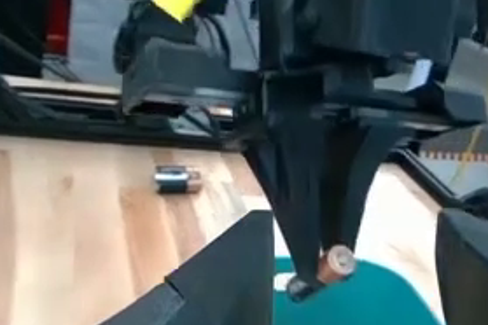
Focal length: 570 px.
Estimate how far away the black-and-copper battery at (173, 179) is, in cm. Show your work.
Actual size ≈ 5.2 cm
Endpoints: (154, 179), (202, 179)
Size in pixels = 202 - 154 = 48 px
Depth = focal length × actual size / size in pixels = 570 × 5.2 / 48 = 61.8 cm
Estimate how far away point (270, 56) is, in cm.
26.4
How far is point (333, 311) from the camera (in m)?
0.426
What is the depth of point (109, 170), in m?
0.606
